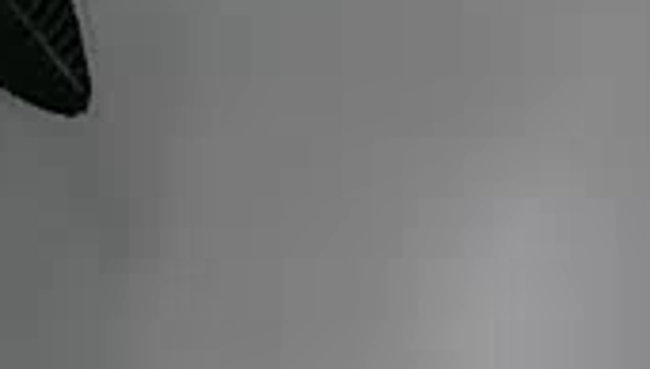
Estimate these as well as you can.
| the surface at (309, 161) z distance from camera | 21.0 cm |
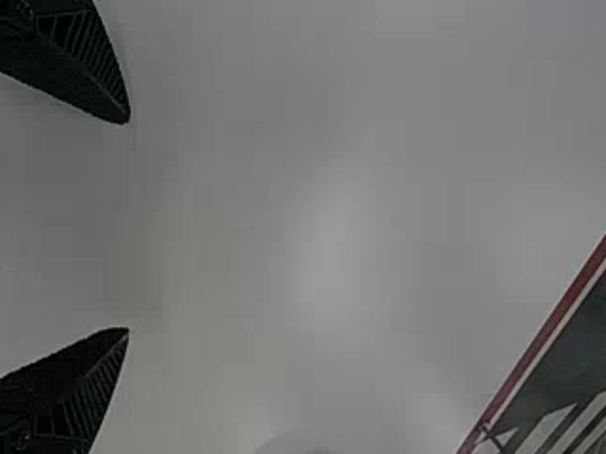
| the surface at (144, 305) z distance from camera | 23.6 cm |
